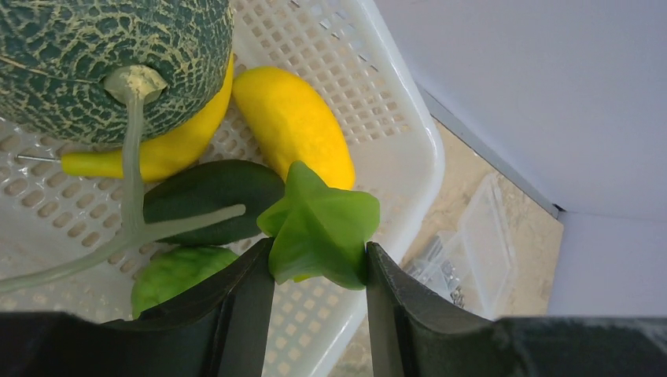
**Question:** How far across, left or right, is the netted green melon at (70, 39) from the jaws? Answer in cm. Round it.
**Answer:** Left 8 centimetres.

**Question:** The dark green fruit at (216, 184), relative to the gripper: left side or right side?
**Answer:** Left.

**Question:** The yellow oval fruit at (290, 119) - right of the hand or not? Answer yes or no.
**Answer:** No.

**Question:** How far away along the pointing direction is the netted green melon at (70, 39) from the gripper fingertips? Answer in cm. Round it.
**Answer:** About 3 centimetres.

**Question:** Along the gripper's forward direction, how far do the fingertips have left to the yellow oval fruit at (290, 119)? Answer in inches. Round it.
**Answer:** About 5 inches.

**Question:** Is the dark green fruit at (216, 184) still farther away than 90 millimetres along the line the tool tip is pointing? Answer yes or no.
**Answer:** No.

